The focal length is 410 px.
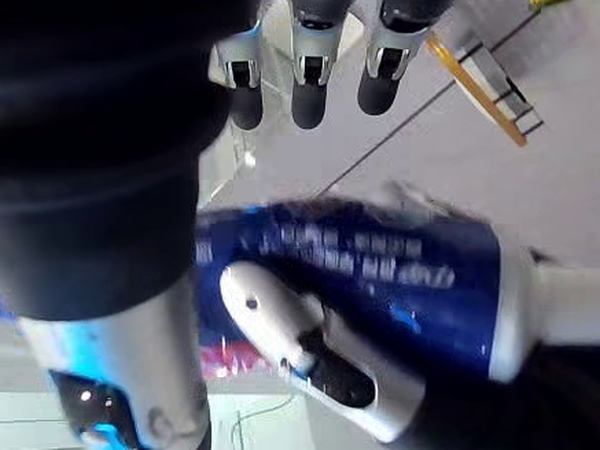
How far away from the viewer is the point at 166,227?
5.7cm

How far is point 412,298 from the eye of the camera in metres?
0.11

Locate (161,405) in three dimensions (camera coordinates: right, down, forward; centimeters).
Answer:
(-2.4, 3.1, 6.9)

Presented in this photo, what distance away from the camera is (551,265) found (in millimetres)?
123

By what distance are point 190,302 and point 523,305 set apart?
83mm

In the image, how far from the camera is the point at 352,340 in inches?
4.46

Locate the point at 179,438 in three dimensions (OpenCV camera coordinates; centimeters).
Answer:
(-2.2, 3.9, 7.5)

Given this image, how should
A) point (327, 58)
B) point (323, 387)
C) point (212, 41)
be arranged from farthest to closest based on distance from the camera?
point (327, 58)
point (323, 387)
point (212, 41)

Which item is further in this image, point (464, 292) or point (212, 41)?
point (464, 292)

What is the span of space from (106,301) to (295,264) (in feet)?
0.22

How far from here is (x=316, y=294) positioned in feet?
0.38

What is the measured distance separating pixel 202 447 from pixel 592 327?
10.0cm

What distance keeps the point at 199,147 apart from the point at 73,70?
0.72 inches

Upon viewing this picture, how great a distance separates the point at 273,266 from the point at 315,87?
0.12m

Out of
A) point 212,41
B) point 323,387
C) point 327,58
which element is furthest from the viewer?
point 327,58

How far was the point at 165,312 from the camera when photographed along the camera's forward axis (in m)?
0.06

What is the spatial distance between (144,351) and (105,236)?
21 mm

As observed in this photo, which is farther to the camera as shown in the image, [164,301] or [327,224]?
[327,224]

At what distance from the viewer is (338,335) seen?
0.11 metres

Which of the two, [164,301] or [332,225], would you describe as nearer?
[164,301]

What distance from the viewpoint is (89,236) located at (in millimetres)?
50

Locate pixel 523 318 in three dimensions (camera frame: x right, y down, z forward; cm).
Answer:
(5.5, 2.3, 10.8)

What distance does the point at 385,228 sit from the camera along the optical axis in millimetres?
115
